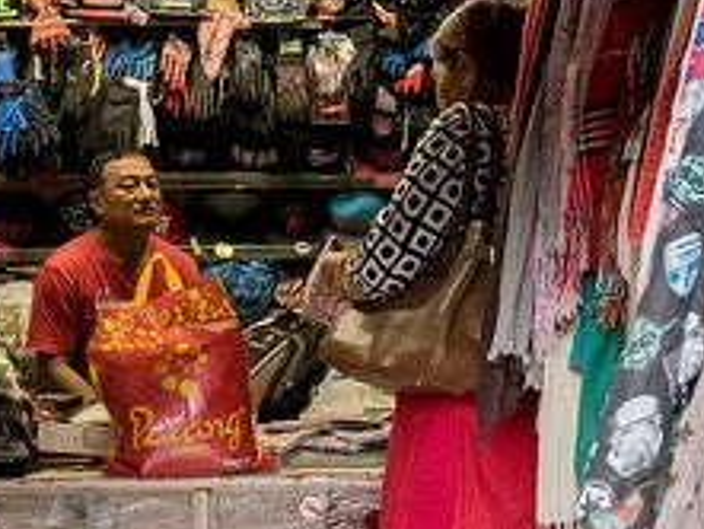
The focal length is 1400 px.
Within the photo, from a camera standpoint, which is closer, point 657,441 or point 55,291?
point 657,441

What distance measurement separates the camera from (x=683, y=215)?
1516mm

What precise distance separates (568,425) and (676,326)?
1.97 feet

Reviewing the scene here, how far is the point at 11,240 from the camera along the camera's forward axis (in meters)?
5.22

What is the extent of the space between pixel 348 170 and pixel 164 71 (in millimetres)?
830

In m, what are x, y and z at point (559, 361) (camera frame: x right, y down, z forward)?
(0.30, 0.14, 2.10)

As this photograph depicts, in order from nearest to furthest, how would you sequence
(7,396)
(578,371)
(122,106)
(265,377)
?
(578,371)
(7,396)
(265,377)
(122,106)

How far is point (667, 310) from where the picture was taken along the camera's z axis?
1.52 metres

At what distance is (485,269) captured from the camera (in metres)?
2.67

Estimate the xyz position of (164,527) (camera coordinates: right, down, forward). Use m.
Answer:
(-0.43, 0.60, 3.19)

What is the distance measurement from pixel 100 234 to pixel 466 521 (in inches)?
54.0

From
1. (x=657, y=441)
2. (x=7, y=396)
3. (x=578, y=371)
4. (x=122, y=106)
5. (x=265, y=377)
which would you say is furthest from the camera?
(x=122, y=106)

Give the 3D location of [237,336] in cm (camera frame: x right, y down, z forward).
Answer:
(-25, 16, 305)

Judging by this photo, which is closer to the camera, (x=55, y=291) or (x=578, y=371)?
(x=578, y=371)

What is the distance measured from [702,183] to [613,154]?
39cm

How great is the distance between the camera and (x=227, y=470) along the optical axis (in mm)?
3107

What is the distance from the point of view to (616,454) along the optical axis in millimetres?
1537

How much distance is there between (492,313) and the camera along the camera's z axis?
2324 mm

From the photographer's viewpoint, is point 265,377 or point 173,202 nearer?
point 265,377

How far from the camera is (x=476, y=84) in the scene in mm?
2759

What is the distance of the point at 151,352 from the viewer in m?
2.98

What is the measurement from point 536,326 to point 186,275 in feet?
3.99

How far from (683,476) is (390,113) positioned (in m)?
4.02
